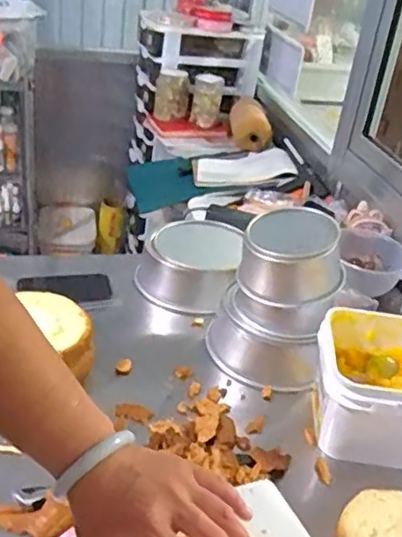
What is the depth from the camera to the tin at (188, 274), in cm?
114.4
